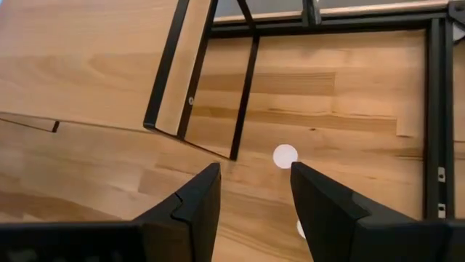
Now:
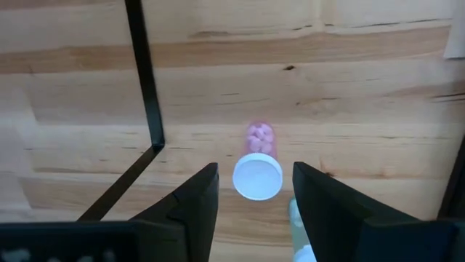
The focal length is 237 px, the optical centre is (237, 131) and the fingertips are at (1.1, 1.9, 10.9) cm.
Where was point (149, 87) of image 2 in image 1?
[239, 129]
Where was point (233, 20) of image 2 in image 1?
[287, 104]
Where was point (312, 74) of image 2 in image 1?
[324, 134]
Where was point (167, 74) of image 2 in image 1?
[249, 124]
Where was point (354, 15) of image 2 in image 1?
[347, 109]
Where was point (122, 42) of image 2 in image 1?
[234, 108]
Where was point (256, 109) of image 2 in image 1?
[291, 148]
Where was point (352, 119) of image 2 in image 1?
[348, 162]
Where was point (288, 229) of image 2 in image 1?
[302, 243]
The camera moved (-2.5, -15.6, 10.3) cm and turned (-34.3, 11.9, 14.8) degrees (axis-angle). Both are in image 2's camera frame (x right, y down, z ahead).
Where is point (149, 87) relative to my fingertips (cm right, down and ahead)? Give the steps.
In image 1: (239, 129)
Lens distortion: small
Corrected for the turn = (239, 129) rotated by (34.3, -11.9, -14.8) degrees = (160, -27)
Shift in y = -27 − 87 = -114 px
Pixels from centre = -27 − 131 = -158 px
Depth = (focal length × move down − pixels from centre × move ahead) / shift = (237 × (-15.6) − (-158) × 10.3) / (-114) = (-3697.2 − (-1627.4)) / (-114) = -2069.8 / (-114) = 18.2 cm
Right of the camera = (x − centre x) × depth / focal length = (149 − 237) × 18.2 / 237 = -6.8 cm
Down from the camera = (y − centre y) × depth / focal length = (87 − 131) × 18.2 / 237 = -3.4 cm
From the fingertips = (right, down, depth) − fingertips = (-6.8, -3.4, 18.2) − (1.1, 1.9, 10.9) = (-7.9, -5.3, 7.3) cm
Would closing now pinch that exact spot? no
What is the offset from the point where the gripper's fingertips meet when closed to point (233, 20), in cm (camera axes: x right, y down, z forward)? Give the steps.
In image 1: (287, 104)
Lens distortion: small
Corrected for the turn = (287, 104) rotated by (34.3, -11.9, -14.8) degrees = (210, -80)
Shift in y = -80 − 20 = -100 px
Pixels from centre = -80 − 131 = -211 px
Depth = (focal length × move down − pixels from centre × move ahead) / shift = (237 × (-15.6) − (-211) × 10.3) / (-100) = (-3697.2 − (-2173.3)) / (-100) = -1523.9 / (-100) = 15.2 cm
Right of the camera = (x − centre x) × depth / focal length = (233 − 237) × 15.2 / 237 = -0.3 cm
Down from the camera = (y − centre y) × depth / focal length = (20 − 131) × 15.2 / 237 = -7.1 cm
From the fingertips = (right, down, depth) − fingertips = (-0.3, -7.1, 15.2) − (1.1, 1.9, 10.9) = (-1.4, -9.0, 4.3) cm
Would closing now pinch that exact spot? no
